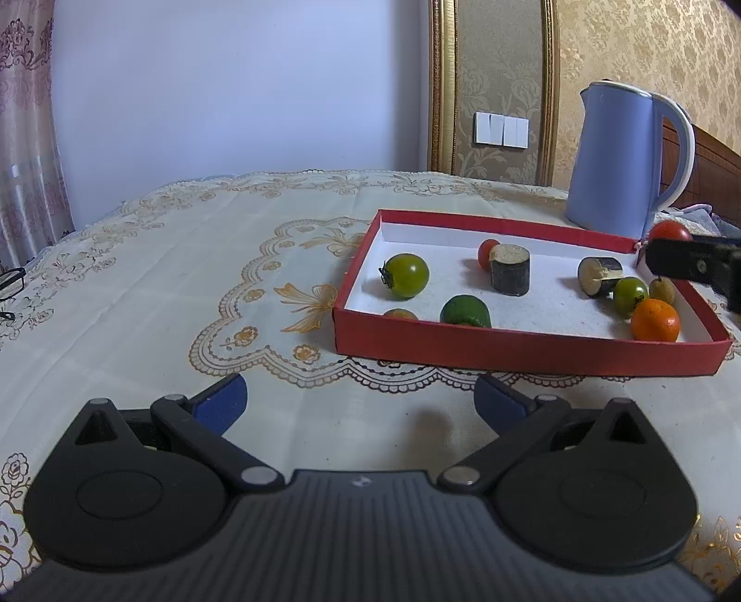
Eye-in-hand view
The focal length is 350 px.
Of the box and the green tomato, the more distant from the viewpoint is the green tomato.
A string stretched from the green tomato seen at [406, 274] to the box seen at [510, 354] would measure 0.10 meters.
